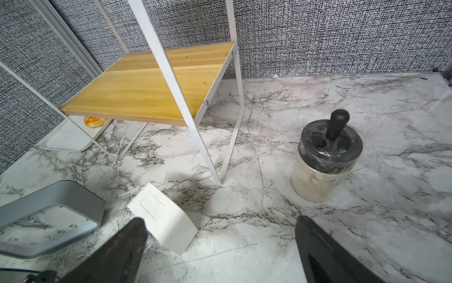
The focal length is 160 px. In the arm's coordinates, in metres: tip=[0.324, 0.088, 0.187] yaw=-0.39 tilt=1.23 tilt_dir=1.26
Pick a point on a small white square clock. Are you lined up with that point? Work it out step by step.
Small white square clock: at (54, 216)
Where the gripper would land if lowered straight down: (248, 268)
Error right in the image ≈ -0.308 m
Error up in the image ≈ 0.061 m
Image right, in the arm's axes = (cos(yaw), sin(yaw)) = (cos(-0.39), sin(-0.39)) = (0.925, -0.380)
Image up, in the arm's axes = (-sin(yaw), cos(yaw)) = (0.380, 0.925)
Move = error right * image right + error up * image up = -0.308 * (0.925, -0.380) + 0.061 * (0.380, 0.925) = (-0.262, 0.173) m
Goal = tip + move = (0.324, 0.088) + (-0.262, 0.173) = (0.062, 0.261) m
Length of the move = sqrt((-0.262)^2 + 0.173^2) = 0.314 m
Lined up (within 0.02 m)? 0.314 >= 0.02, so no
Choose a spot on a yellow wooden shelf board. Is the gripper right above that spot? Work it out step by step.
Yellow wooden shelf board: at (129, 93)
Where the gripper would land if lowered straight down: (248, 268)
Error right in the image ≈ -0.160 m
Error up in the image ≈ 0.202 m
Image right, in the arm's axes = (cos(yaw), sin(yaw)) = (cos(-0.39), sin(-0.39)) = (0.925, -0.380)
Image up, in the arm's axes = (-sin(yaw), cos(yaw)) = (0.380, 0.925)
Move = error right * image right + error up * image up = -0.160 * (0.925, -0.380) + 0.202 * (0.380, 0.925) = (-0.071, 0.248) m
Goal = tip + move = (0.324, 0.088) + (-0.071, 0.248) = (0.253, 0.336) m
Length of the move = sqrt((-0.071)^2 + 0.248^2) = 0.258 m
Lined up (within 0.02 m)? 0.258 >= 0.02, so no
